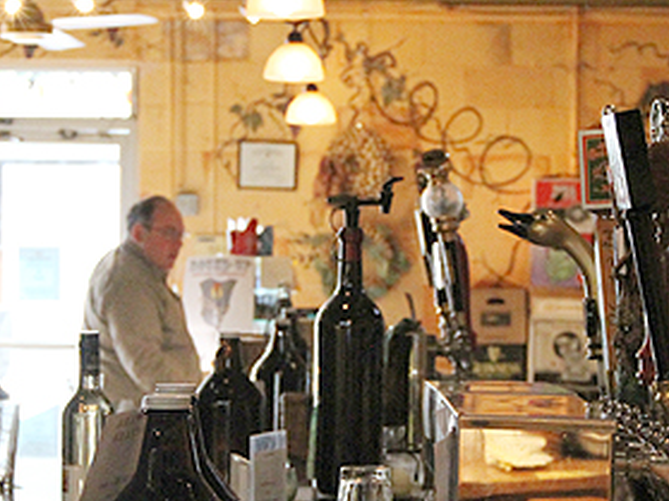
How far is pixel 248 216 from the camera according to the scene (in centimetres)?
894

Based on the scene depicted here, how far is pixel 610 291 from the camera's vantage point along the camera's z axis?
1457mm

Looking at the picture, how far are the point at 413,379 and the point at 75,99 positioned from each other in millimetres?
6909

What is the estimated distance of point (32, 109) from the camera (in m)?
9.18

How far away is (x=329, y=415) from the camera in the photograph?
6.58ft

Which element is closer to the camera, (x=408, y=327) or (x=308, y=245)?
(x=408, y=327)

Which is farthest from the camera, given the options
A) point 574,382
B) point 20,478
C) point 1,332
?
point 1,332

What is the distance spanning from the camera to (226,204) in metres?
8.97

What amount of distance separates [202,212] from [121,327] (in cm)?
328

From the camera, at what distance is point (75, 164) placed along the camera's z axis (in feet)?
30.3

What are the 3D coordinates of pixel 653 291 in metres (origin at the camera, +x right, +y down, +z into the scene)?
(0.29, 0.04, 1.30)

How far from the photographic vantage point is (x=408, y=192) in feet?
29.4

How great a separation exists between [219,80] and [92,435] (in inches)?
268

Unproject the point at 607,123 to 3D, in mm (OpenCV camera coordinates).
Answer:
(249, -116, 1285)

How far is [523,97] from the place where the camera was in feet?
29.2

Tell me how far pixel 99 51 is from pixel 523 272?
3.02 m

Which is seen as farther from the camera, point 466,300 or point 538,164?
point 538,164

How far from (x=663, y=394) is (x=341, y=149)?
758 cm

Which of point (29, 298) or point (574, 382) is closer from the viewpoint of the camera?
point (574, 382)

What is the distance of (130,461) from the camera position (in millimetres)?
1301

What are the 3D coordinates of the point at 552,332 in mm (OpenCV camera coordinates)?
(1274, 476, 8256)

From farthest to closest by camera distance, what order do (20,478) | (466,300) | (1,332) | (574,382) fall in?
(1,332) > (574,382) > (20,478) > (466,300)

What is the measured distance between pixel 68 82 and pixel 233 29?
1.14 metres
